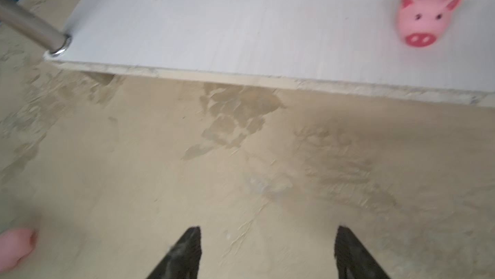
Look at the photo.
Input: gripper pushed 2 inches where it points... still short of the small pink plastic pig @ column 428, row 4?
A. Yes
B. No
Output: A. Yes
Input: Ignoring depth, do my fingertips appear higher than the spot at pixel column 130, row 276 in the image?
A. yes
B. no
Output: A. yes
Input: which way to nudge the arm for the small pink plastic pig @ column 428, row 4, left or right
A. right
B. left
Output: A. right
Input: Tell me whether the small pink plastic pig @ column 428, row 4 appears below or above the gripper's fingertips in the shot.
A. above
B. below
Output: A. above
